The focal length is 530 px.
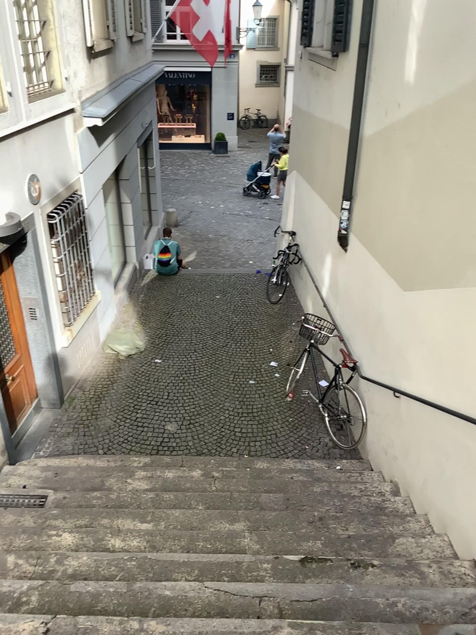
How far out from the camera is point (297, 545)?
333 cm

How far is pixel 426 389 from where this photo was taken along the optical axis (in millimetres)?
3992

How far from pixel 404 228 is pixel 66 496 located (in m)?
3.37

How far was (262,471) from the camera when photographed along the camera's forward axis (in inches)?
186

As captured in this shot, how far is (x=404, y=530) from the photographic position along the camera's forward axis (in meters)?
3.57

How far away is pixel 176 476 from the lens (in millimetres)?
4527

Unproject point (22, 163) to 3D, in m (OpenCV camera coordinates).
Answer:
(-1.91, -1.31, 4.69)

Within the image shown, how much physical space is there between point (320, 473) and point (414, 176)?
8.63 feet

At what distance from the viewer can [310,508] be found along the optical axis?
3.93 m

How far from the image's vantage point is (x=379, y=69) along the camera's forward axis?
464cm

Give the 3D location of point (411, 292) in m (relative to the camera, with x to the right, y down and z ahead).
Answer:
(1.39, -0.14, 4.20)

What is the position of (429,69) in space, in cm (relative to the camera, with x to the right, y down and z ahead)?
(136, -170, 372)

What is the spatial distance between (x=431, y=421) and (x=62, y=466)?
10.3 ft

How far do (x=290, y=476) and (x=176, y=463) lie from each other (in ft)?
3.46

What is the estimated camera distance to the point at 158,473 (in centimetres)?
457

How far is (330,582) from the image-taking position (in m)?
2.84

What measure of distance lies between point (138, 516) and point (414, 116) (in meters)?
3.55

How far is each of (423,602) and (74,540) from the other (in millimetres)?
2056
